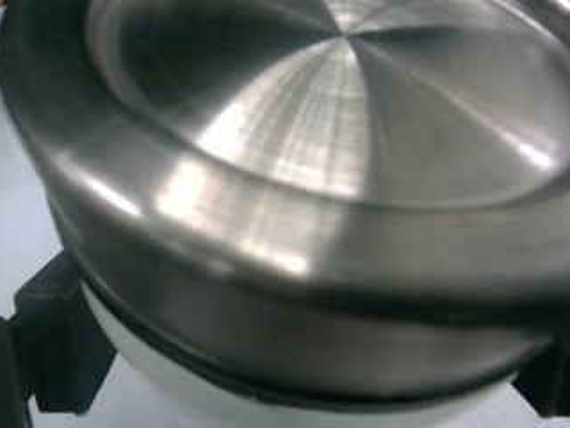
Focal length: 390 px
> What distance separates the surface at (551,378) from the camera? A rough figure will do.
About 8 cm.
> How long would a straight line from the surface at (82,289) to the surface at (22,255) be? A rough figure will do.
About 16 cm.
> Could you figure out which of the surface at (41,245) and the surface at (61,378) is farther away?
The surface at (41,245).
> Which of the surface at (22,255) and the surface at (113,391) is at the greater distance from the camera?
The surface at (22,255).
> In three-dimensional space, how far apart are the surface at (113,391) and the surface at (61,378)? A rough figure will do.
About 10 cm.
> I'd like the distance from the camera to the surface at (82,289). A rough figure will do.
About 7 cm.
